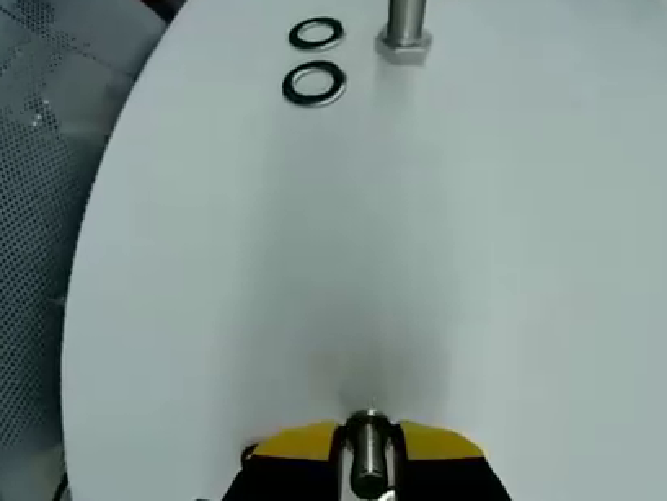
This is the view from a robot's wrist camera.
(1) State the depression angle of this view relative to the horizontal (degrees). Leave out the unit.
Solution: 72
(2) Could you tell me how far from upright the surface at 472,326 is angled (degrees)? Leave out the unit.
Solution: 90
